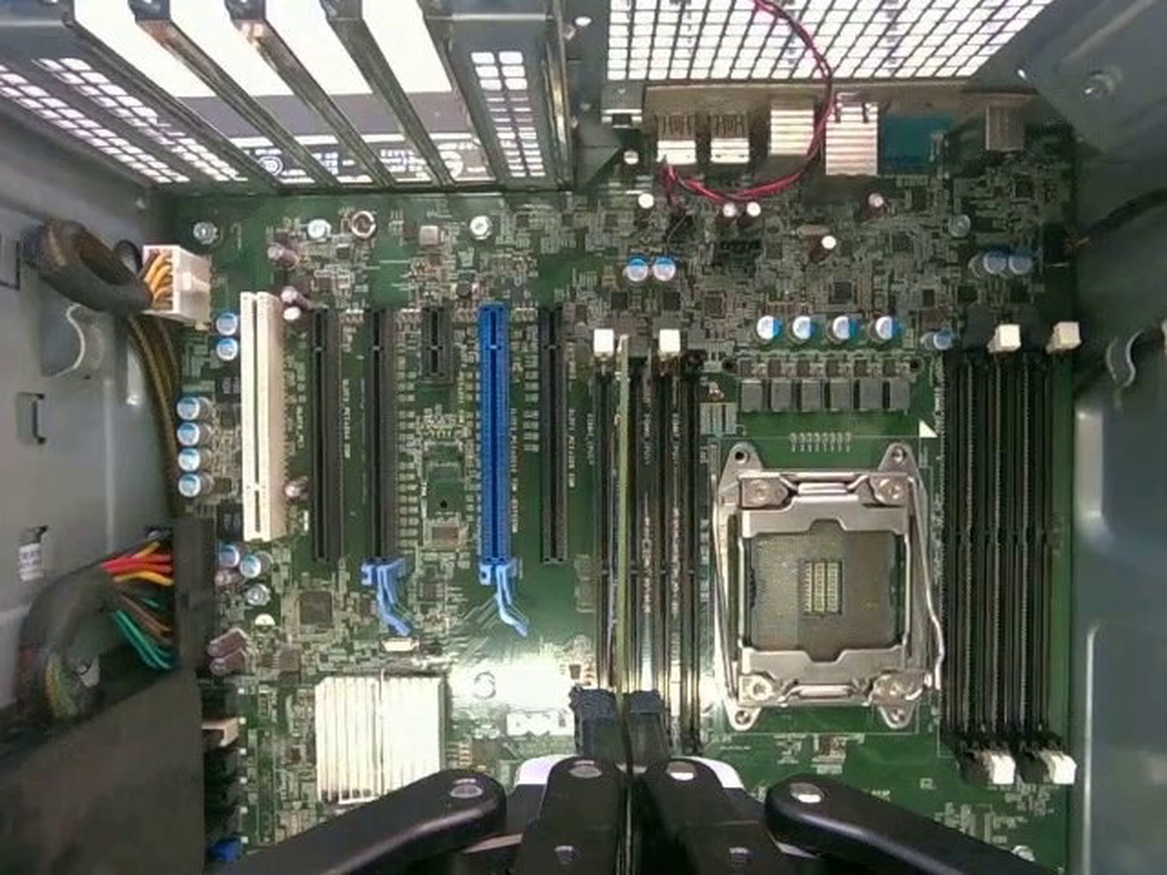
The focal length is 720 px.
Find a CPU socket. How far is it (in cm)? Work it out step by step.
Location: (825, 606)
Endpoints: (827, 471), (827, 704)
Apparent span = 704 − 471 = 233 px
Real span ≈ 8.4 cm
Depth = focal length × real span / apparent span = 720 × 8.4 / 233 = 26.0 cm
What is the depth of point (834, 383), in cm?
25.5
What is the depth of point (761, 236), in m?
0.255
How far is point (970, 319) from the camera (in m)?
0.254
